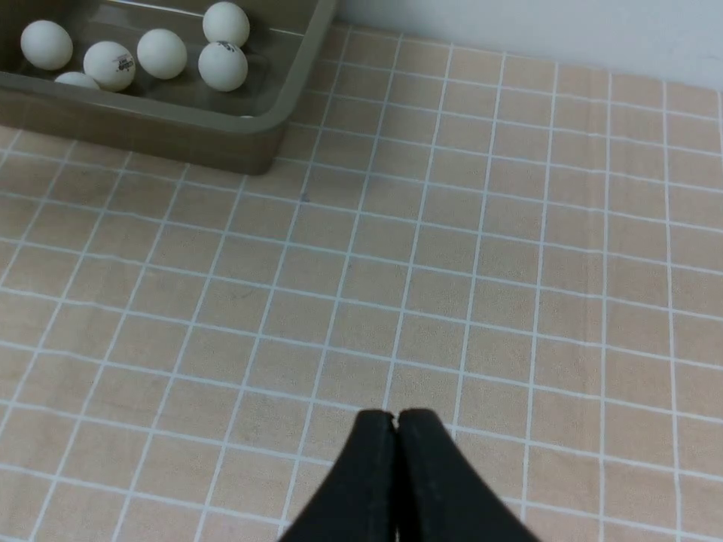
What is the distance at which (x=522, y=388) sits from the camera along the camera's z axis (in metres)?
0.46

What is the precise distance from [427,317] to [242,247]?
5.86 inches

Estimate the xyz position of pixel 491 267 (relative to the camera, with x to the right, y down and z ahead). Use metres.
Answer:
(0.098, -0.003, 0.512)

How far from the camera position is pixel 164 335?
0.48m

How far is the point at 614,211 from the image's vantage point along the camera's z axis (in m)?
0.54

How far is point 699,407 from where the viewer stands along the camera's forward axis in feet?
1.50

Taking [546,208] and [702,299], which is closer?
[702,299]

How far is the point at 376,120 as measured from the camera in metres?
0.58

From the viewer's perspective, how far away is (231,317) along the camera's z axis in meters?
0.49

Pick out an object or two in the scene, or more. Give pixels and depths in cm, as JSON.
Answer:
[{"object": "box", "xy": [102, 128], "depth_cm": 52.7}]

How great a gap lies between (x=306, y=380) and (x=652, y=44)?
0.42 metres

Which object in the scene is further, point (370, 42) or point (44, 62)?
point (370, 42)

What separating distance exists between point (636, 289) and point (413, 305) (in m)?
0.17

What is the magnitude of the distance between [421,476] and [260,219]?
454mm

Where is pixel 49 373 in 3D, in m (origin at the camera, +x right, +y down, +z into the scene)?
(-0.209, 0.069, 0.463)

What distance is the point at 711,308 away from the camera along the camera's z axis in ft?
1.63

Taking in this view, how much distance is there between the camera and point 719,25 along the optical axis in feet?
1.86

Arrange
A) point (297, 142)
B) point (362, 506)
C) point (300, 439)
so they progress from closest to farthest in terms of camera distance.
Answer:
point (362, 506) < point (300, 439) < point (297, 142)
